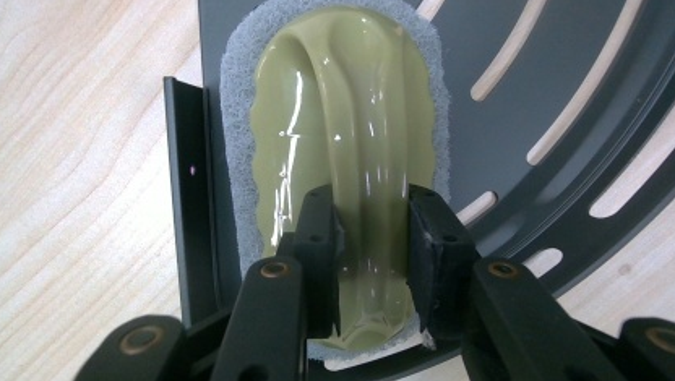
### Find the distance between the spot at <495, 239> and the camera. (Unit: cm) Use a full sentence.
The distance from the camera to the spot at <495, 239> is 16.8 cm.

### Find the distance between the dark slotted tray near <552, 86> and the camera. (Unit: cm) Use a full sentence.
The distance from the camera to the dark slotted tray near <552, 86> is 15.7 cm.

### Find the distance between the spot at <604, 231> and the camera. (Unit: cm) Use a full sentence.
The distance from the camera to the spot at <604, 231> is 13.9 cm.

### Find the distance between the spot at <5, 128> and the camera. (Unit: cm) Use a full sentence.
The distance from the camera to the spot at <5, 128> is 14.9 cm.

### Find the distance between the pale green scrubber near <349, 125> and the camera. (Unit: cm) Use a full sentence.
The distance from the camera to the pale green scrubber near <349, 125> is 8.9 cm.

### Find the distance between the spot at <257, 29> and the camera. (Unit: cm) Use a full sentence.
The distance from the camera to the spot at <257, 29> is 12.1 cm.

